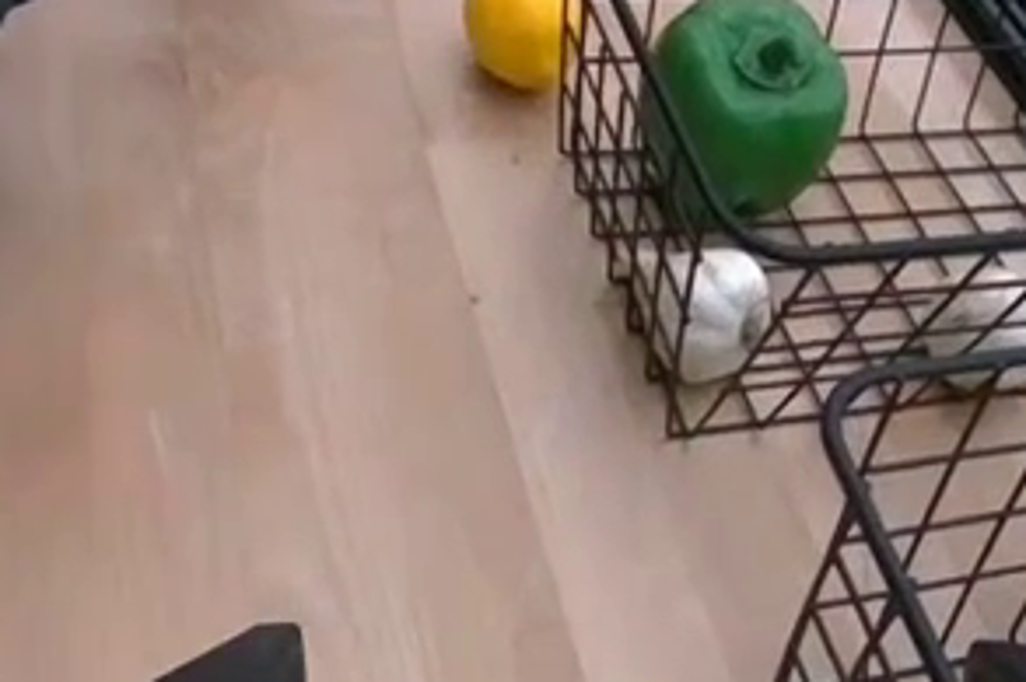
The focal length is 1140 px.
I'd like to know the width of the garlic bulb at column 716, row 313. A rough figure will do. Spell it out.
Four centimetres
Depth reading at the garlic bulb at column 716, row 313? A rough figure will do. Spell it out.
Forty centimetres
